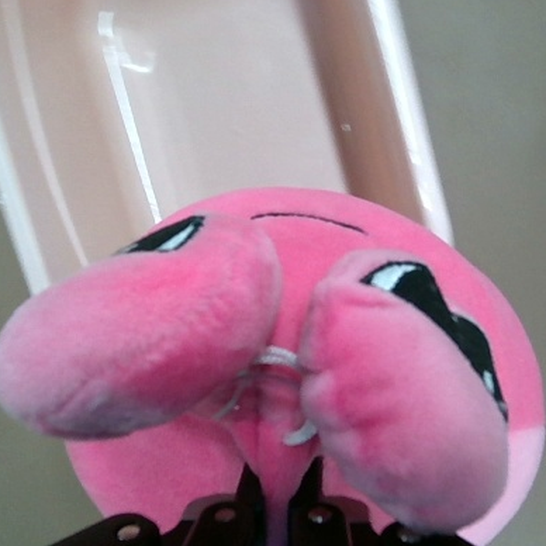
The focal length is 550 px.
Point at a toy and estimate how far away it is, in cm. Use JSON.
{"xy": [280, 327], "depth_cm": 13.0}
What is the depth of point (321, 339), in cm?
11.8
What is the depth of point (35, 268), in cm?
31.6
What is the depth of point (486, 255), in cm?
44.4
